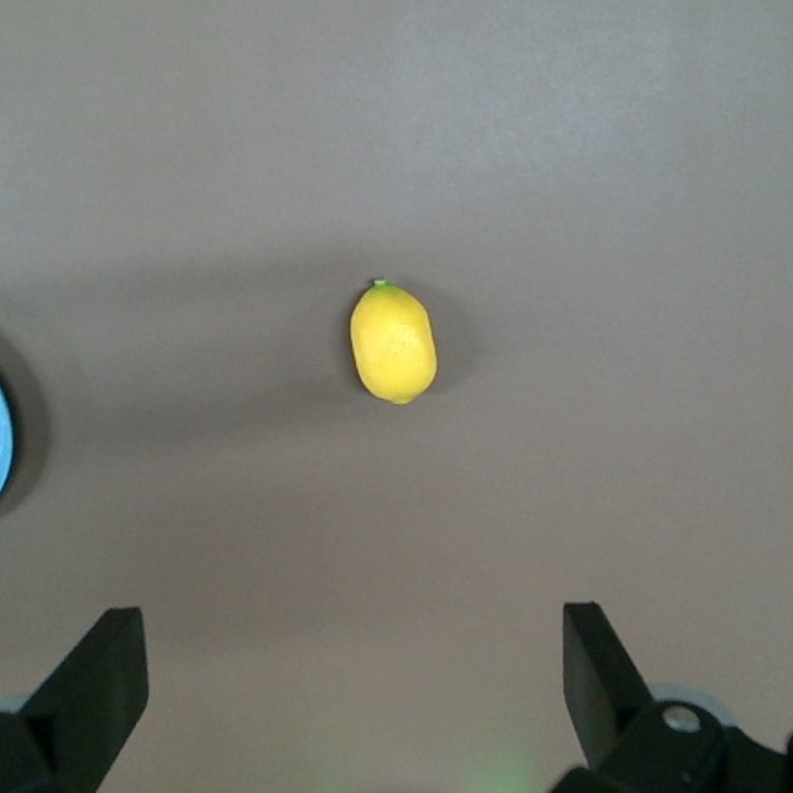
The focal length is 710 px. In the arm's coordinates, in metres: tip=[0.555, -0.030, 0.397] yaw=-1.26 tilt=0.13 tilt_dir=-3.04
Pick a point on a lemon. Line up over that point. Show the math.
Lemon: pixel (391, 338)
Going straight down, the gripper lands at: (395, 323)
Gap right in the image ≈ -0.002 m
Gap up in the image ≈ -0.011 m
Image right, in the arm's axes = (cos(yaw), sin(yaw)) = (cos(-1.26), sin(-1.26)) = (0.306, -0.952)
Image up, in the arm's axes = (-sin(yaw), cos(yaw)) = (0.952, 0.306)
Move = gap right · image right + gap up · image up = -0.002 · (0.306, -0.952) + (-0.011) · (0.952, 0.306) = (-0.011, -0.001) m
Target = tip + move = (0.555, -0.030) + (-0.011, -0.001) = (0.544, -0.031) m
Distance to move = √((-0.011)² + (-0.001)²) = 0.011 m
Lined up to begin with (within 0.02 m)? 0.011 < 0.02, so yes
